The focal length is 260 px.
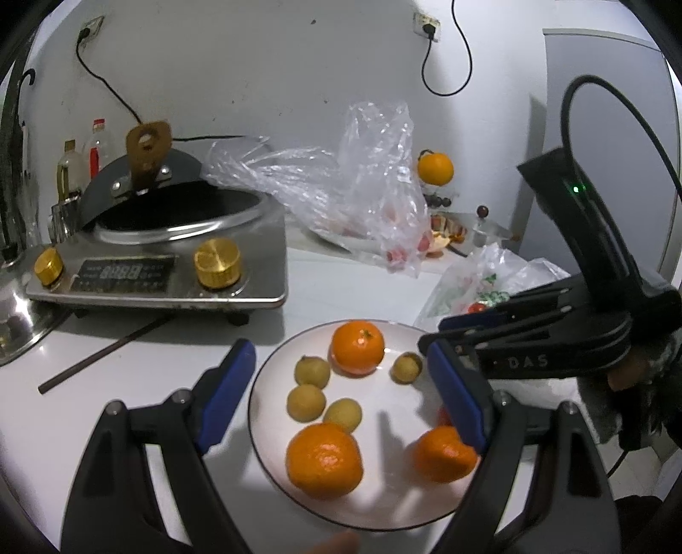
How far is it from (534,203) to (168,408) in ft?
2.962

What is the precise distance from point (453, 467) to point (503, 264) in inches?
11.81

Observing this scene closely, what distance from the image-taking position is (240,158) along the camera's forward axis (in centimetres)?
38.2

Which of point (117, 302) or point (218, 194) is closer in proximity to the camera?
point (117, 302)

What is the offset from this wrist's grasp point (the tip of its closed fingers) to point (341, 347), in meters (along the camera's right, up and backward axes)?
(0.002, -0.018, -0.058)

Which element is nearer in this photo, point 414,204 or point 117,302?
point 117,302

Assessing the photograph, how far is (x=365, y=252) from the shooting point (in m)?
0.415

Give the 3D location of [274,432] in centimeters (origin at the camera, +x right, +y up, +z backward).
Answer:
(-4.0, -9.7, -13.7)

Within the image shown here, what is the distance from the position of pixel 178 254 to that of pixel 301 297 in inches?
6.03

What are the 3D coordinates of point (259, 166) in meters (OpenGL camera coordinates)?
(-0.138, 0.190, -0.411)

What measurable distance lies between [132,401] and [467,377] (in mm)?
230

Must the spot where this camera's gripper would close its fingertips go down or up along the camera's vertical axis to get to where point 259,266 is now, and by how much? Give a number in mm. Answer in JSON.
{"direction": "up", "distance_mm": 42}

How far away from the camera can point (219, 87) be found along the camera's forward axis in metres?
0.441

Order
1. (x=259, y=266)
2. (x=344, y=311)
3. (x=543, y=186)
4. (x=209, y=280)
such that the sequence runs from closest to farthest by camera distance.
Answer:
(x=543, y=186), (x=209, y=280), (x=259, y=266), (x=344, y=311)

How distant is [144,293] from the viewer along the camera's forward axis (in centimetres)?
17.0

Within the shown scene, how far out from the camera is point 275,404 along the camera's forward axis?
155 millimetres

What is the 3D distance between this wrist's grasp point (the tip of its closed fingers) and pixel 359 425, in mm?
77

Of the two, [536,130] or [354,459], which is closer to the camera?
[354,459]

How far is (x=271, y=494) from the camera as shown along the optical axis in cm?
11.1

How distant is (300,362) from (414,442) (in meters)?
0.101

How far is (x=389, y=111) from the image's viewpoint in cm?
37.7

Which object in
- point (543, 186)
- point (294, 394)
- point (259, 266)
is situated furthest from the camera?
point (259, 266)

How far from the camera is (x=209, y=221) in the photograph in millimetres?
254

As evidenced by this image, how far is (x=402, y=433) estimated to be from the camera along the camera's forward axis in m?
0.156

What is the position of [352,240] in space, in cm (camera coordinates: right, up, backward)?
(2.1, 5.6, -41.4)

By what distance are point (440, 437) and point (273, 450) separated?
0.315ft

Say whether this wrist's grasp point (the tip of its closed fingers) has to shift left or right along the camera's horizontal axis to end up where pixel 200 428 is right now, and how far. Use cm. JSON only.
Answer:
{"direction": "left", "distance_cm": 4.1}
